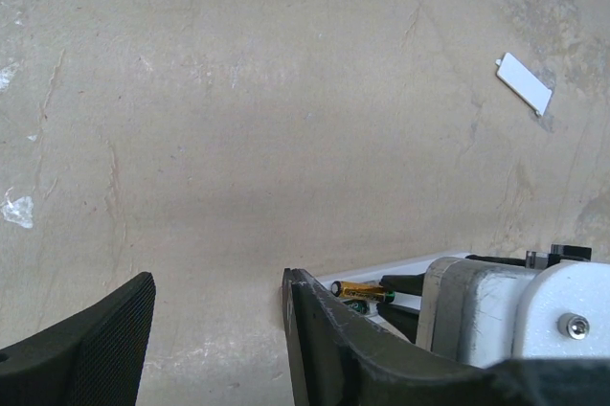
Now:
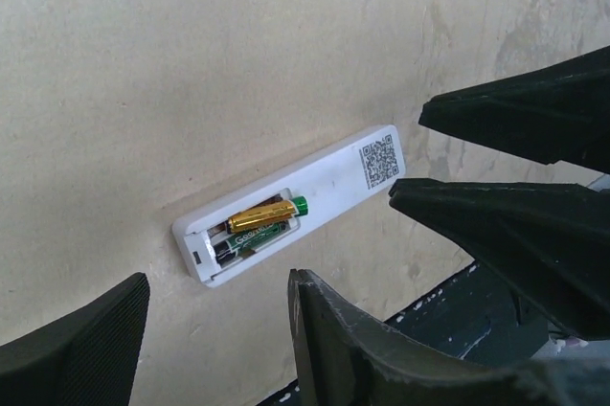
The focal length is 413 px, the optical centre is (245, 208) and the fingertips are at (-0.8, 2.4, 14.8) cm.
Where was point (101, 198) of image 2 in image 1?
[238, 254]
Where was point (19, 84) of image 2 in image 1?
[210, 168]
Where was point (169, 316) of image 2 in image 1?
[260, 360]
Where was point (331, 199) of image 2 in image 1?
[408, 299]
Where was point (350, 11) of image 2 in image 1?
[446, 158]
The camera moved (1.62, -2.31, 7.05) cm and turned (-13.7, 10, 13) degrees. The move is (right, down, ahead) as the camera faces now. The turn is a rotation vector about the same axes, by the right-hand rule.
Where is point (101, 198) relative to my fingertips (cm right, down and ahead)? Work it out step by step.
Match in image 1: (238, 254)
Lens distortion: small
With the camera's turn undone = (238, 254) rotated by (13.7, -10, -13) degrees = (165, 164)
Parallax in x = 165 - 101 = 64 px
Pixels from centre = 165 - 245 = -80 px
Depth = (focal length * move right - pixels from centre * move ahead) / parallax = (413 * 1.62 - (-80) * 7.05) / 64 = (669.06 - (-564)) / 64 = 1233.06 / 64 = 19.3 cm
Right of the camera = (x - centre x) * depth / focal length = (101 - 245) * 19.3 / 413 = -6.7 cm
Down from the camera = (y - centre y) * depth / focal length = (198 - 208) * 19.3 / 413 = -0.5 cm
Offset = (right, down, depth) - fingertips = (-6.7, -0.5, 19.3) - (-0.8, 2.4, 14.8) = (-5.9, -2.9, 4.5) cm
Between the fingers? no
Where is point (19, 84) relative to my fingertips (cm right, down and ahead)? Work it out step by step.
Match in image 1: (210, 168)
Lens distortion: small
With the camera's turn undone = (210, 168) rotated by (13.7, -10, -13) degrees = (111, 80)
Parallax in x = 111 - 19 = 92 px
Pixels from centre = 111 - 245 = -134 px
Depth = (focal length * move right - pixels from centre * move ahead) / parallax = (413 * 1.62 - (-134) * 7.05) / 92 = (669.06 - (-944.7)) / 92 = 1613.76 / 92 = 17.5 cm
Right of the camera = (x - centre x) * depth / focal length = (19 - 245) * 17.5 / 413 = -9.6 cm
Down from the camera = (y - centre y) * depth / focal length = (84 - 208) * 17.5 / 413 = -5.3 cm
Offset = (right, down, depth) - fingertips = (-9.6, -5.3, 17.5) - (-0.8, 2.4, 14.8) = (-8.8, -7.7, 2.7) cm
Between the fingers? no
